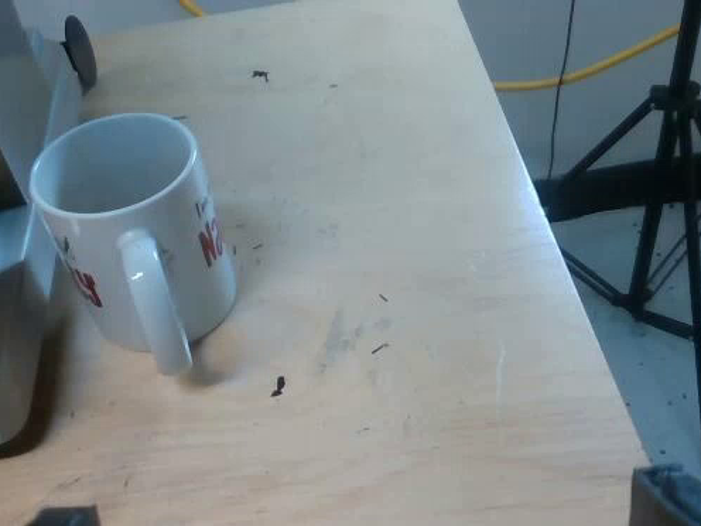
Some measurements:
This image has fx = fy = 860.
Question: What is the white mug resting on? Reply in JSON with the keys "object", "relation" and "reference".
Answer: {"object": "white mug", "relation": "on", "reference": "wooden table"}

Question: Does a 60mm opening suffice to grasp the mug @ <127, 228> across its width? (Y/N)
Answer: N

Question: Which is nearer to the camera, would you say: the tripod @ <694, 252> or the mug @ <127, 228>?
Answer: mug

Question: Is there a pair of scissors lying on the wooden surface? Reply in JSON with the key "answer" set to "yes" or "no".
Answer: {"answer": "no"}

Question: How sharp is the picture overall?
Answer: Slightly soft and hazy

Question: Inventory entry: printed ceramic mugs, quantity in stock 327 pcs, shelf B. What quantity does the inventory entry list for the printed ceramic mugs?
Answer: 327 pcs

